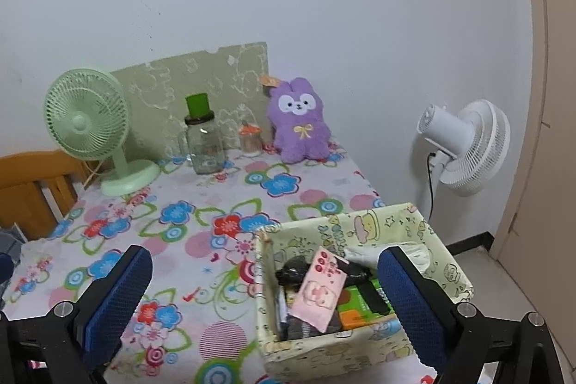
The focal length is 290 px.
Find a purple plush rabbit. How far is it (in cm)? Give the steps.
Pixel: (301, 123)
Opposite edges: (270, 123), (323, 114)
Size in pixels = sqrt((323 - 270)**2 + (123 - 114)**2) = 54 px
Physical size ~ 13.1 cm
Depth = focal length * physical size / size in pixels = 290 * 13.1 / 54 = 70.4 cm
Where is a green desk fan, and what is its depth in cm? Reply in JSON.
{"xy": [91, 130], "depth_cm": 51.8}
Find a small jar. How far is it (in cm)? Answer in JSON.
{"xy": [250, 141], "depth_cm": 71.6}
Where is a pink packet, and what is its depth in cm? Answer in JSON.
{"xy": [320, 292], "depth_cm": 25.4}
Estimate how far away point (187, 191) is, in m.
0.62
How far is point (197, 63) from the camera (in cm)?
69.7
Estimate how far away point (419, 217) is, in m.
0.29
